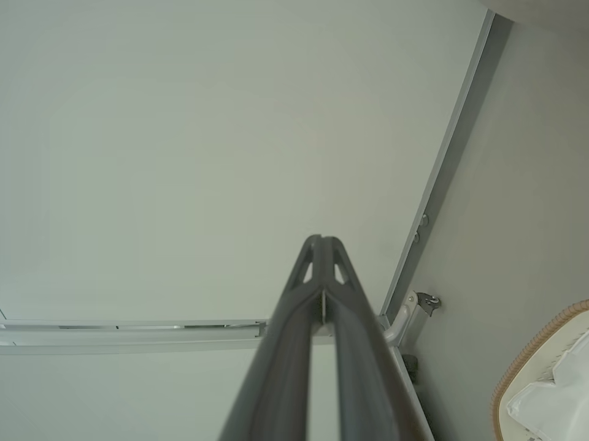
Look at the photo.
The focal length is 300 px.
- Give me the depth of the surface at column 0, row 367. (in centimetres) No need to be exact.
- approximately 78 cm
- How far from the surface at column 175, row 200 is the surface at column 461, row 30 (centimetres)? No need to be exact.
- approximately 74 cm
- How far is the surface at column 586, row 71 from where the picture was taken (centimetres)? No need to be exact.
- approximately 46 cm
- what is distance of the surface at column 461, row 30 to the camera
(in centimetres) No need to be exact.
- approximately 61 cm
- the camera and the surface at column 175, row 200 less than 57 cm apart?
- no
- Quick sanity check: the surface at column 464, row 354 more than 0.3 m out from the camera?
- yes
